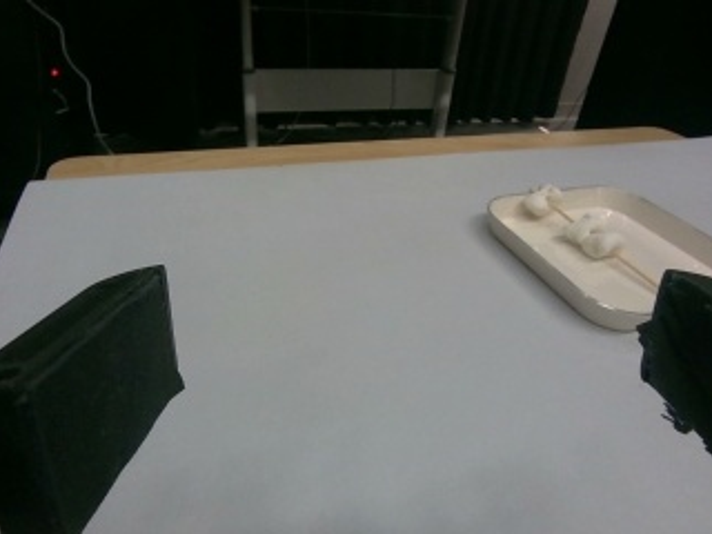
I need the actual distance from the surface at (250, 401) to the thin wooden skewer @ (635, 268), not the on-screen one. Use centimetres.

~27.8 centimetres.

From this vantage point, how far off is the thin wooden skewer @ (635, 268)? Use centimetres.

~33.7 centimetres.

How much farther from the camera is the surface at (517, 314) than the surface at (250, 401)? Use centimetres.

~6.7 centimetres.

